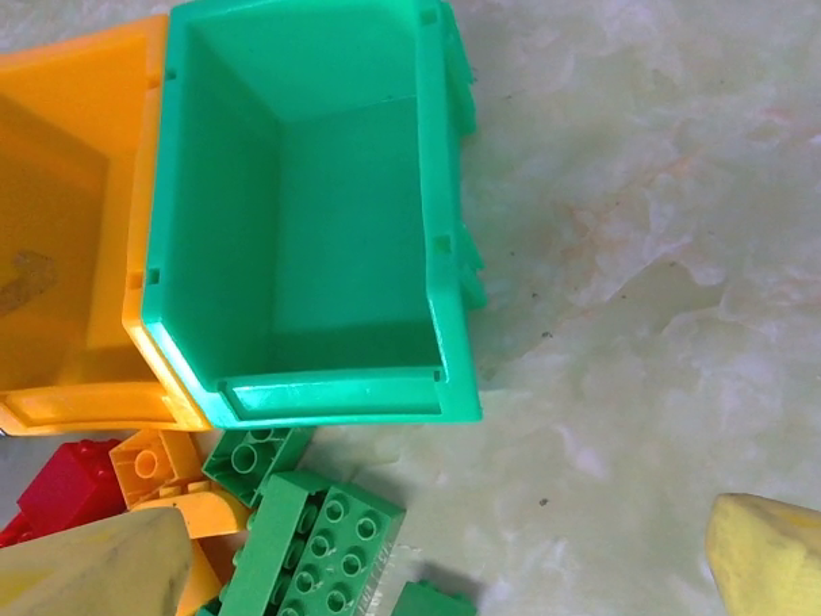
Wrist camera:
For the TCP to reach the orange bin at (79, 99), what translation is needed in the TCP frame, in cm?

Your fingertips get to the orange bin at (79, 99) if you move the hand 19.7 centimeters left, 6.2 centimeters up and 23.9 centimeters forward.

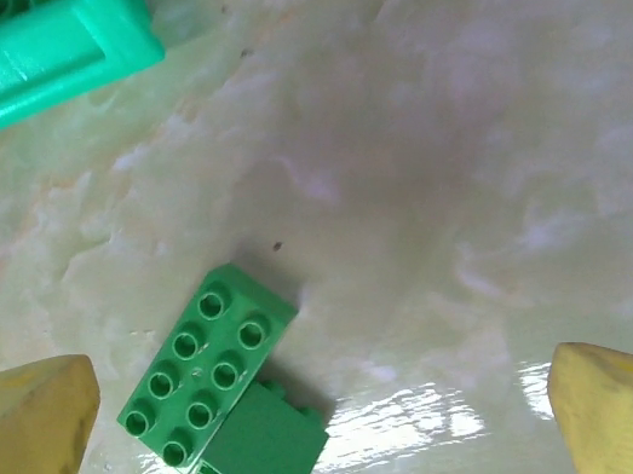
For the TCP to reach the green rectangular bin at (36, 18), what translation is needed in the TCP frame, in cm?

Your fingertips get to the green rectangular bin at (36, 18) if you move the hand 8.4 centimeters left, 6.0 centimeters up and 7.8 centimeters forward.

